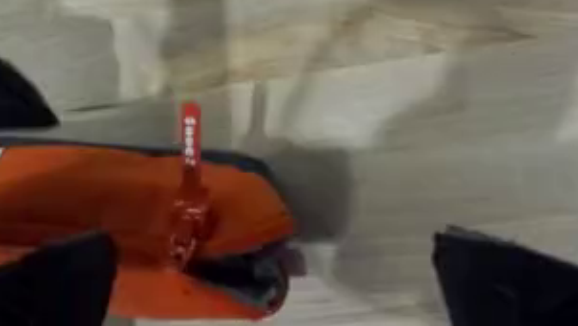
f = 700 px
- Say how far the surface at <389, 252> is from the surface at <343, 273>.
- approx 27mm
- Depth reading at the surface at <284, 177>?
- 378mm, roughly.
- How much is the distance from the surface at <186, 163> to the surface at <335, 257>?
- 107mm or so.
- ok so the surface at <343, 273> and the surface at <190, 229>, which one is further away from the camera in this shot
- The surface at <343, 273> is the farther one.
